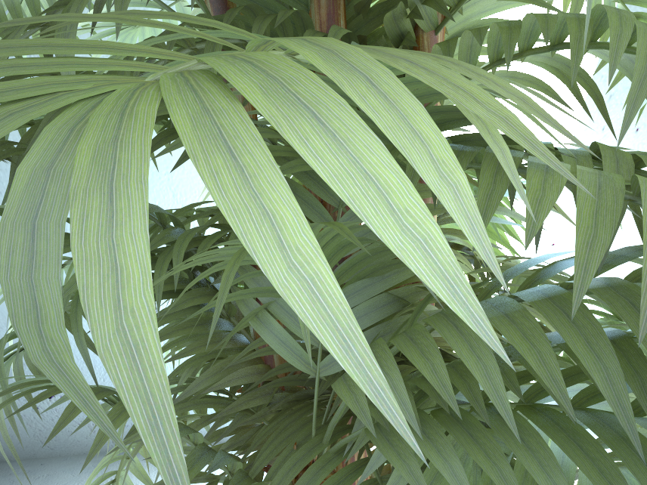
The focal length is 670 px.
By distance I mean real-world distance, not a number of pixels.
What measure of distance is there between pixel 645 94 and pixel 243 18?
31 cm

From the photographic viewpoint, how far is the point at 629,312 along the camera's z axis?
0.26 m

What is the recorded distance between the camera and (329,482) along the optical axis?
42 cm

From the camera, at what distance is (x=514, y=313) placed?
0.29 meters

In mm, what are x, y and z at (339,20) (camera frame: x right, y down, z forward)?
(12, -168, 504)

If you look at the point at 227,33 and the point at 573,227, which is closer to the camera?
the point at 227,33

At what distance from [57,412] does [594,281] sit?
89.3 inches

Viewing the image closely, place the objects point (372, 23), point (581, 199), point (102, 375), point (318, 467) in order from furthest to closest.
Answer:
point (102, 375) > point (372, 23) > point (318, 467) > point (581, 199)

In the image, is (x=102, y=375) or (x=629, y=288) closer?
(x=629, y=288)

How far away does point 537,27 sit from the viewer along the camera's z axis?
16.2 inches

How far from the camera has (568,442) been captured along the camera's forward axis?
0.97 feet

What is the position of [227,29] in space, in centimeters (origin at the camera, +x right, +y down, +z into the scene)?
(-3, -6, 20)

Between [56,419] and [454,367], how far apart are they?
7.29ft

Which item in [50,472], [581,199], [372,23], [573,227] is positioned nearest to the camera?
[581,199]

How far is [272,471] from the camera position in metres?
0.45

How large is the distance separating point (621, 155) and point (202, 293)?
0.98ft

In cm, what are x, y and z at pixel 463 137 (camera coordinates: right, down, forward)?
(8, -6, 38)

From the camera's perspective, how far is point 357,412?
322mm

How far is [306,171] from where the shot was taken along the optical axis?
1.55 feet

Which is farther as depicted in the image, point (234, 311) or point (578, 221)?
point (234, 311)

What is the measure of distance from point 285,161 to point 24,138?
195 millimetres

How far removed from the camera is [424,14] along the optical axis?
47 cm

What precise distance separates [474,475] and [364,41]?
321mm
